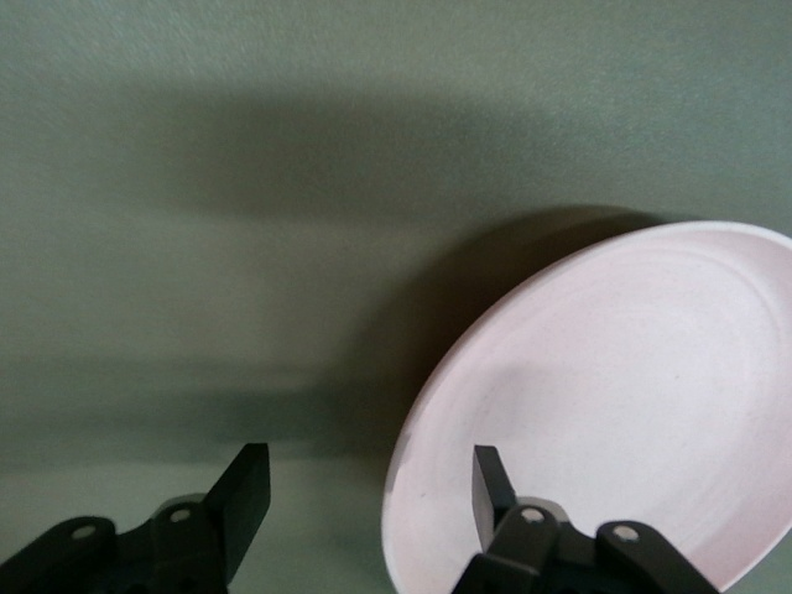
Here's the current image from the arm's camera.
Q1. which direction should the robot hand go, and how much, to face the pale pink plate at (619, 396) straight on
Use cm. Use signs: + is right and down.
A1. 10.3, -1.9

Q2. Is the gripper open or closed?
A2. Open

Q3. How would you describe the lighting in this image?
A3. Dim, with soft shadows

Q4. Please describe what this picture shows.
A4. The picture shows a pale pink, round plate on a greyish-green surface, with the two black fingers of a gripper visible along the bottom edge.

